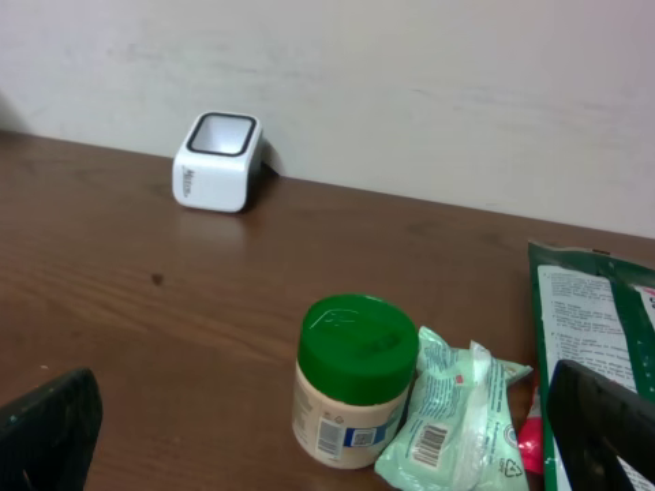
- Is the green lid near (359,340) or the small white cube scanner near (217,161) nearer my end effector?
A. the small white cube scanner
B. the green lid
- B
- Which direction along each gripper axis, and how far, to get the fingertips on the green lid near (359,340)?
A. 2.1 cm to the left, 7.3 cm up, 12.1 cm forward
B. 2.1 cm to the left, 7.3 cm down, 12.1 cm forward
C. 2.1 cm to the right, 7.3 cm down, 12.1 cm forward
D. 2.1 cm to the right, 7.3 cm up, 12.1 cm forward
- C
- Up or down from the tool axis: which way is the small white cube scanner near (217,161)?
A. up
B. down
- B
